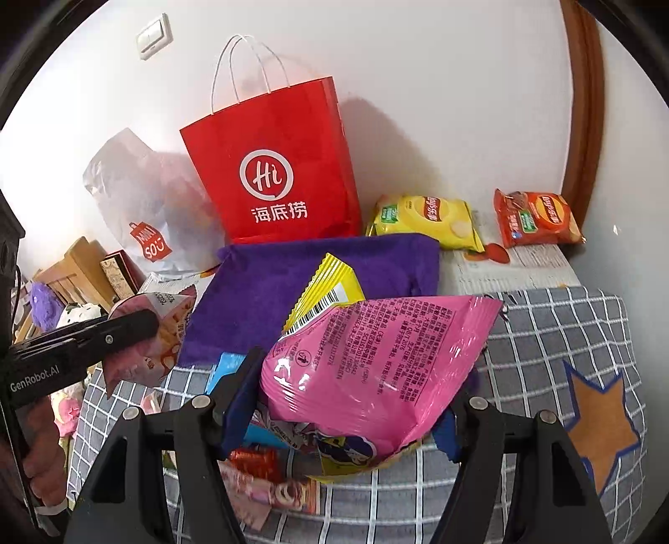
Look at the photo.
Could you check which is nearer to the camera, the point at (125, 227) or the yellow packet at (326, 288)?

The yellow packet at (326, 288).

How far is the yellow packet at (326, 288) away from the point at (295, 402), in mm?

57 mm.

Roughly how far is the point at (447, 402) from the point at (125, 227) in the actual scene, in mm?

558 mm.

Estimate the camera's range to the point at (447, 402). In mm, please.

75 mm.

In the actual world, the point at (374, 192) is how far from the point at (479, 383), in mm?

369 mm.

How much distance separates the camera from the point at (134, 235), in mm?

386 mm.

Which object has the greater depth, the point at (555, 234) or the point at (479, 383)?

The point at (555, 234).

